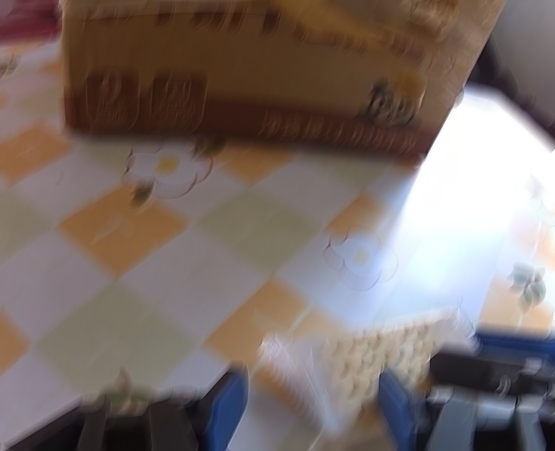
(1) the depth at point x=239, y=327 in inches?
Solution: 7.4 in
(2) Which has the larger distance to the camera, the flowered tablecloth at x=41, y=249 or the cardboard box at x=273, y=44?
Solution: The cardboard box
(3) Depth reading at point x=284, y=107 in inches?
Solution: 11.2 in
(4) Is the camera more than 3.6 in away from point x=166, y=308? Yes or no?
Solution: Yes
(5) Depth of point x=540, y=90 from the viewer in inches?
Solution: 44.4 in
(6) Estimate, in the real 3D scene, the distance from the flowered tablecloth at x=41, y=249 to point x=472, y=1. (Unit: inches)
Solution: 12.2 in
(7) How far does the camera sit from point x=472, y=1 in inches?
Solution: 9.3 in
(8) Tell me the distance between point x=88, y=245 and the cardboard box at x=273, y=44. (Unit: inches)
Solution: 6.4 in
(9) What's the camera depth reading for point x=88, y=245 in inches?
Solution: 8.0 in
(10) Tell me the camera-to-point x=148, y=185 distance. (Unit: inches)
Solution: 9.8 in
